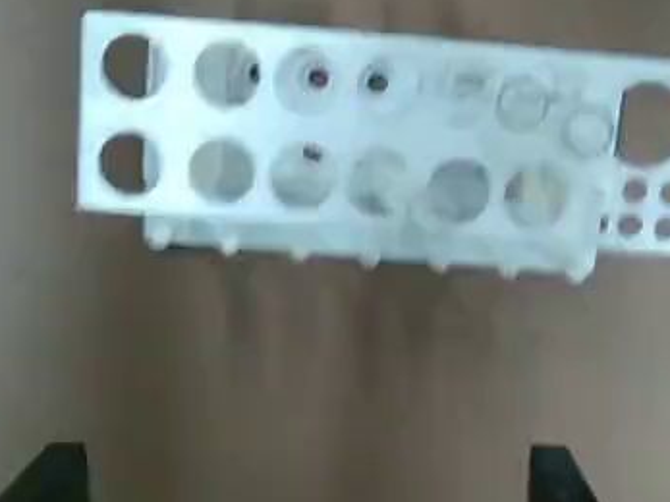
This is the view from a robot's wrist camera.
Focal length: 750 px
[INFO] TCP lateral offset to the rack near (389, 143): Right 2cm
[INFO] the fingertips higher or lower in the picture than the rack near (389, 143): Lower
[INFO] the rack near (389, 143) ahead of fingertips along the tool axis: 12cm
